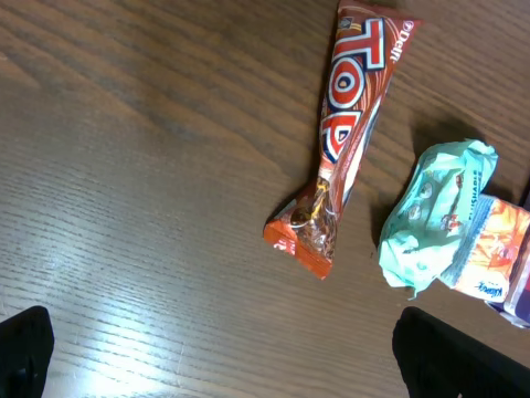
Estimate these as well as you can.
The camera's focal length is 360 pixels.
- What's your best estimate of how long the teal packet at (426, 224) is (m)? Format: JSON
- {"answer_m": 0.111}
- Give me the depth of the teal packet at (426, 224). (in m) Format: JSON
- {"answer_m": 0.242}
